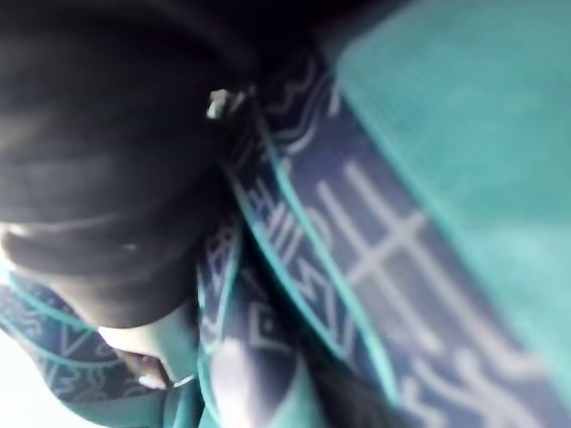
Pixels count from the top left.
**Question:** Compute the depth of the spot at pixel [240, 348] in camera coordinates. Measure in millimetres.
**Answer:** 59 millimetres or so.

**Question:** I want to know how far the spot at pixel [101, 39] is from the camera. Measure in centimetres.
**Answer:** I'd estimate 4.7 centimetres.

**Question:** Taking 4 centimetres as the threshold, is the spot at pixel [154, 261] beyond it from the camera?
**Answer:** yep

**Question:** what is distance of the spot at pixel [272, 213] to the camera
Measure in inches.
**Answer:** Approximately 2.4 inches.

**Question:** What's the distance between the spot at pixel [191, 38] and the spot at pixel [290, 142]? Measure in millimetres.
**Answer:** Just about 26 millimetres.

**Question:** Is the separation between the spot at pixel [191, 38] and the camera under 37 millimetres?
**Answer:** nope

